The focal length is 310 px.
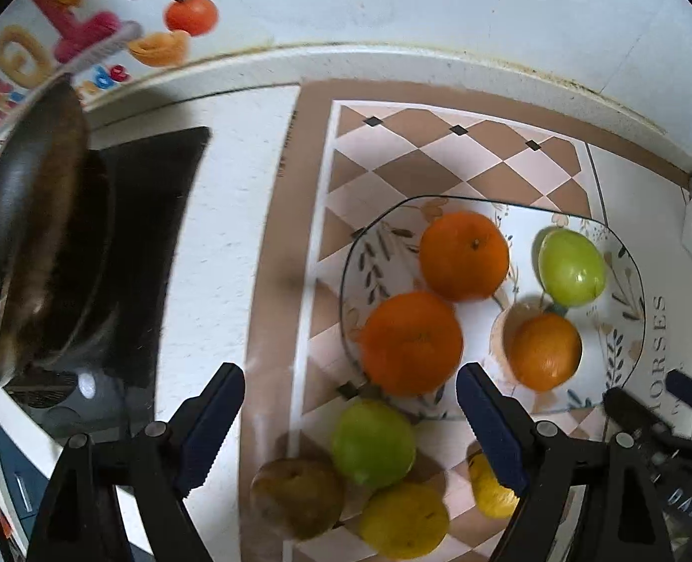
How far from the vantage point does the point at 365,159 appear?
25.3 cm

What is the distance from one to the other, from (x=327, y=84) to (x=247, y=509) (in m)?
0.42

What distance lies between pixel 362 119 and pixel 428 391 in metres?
0.24

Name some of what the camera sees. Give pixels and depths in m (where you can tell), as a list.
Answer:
- brown fruit [297, 496]: 0.150 m
- dark frying pan [28, 242]

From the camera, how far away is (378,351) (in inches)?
6.55

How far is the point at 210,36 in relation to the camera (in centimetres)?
21.7

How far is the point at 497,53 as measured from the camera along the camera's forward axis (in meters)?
0.21

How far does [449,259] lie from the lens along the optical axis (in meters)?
0.18

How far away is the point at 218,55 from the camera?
0.808ft

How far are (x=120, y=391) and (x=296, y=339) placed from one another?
0.19 meters

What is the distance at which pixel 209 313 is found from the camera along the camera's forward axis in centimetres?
23.6

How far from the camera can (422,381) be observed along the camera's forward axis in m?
0.16

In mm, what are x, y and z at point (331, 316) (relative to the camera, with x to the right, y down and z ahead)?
(-11, 26, 228)

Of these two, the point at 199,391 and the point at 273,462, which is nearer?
the point at 273,462

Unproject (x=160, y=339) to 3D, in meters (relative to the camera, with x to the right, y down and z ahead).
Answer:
(-0.168, 0.053, 0.235)

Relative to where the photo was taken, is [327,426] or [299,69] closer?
[327,426]

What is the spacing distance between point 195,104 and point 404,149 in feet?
0.84

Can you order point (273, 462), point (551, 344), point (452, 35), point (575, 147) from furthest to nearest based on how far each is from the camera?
1. point (575, 147)
2. point (452, 35)
3. point (273, 462)
4. point (551, 344)
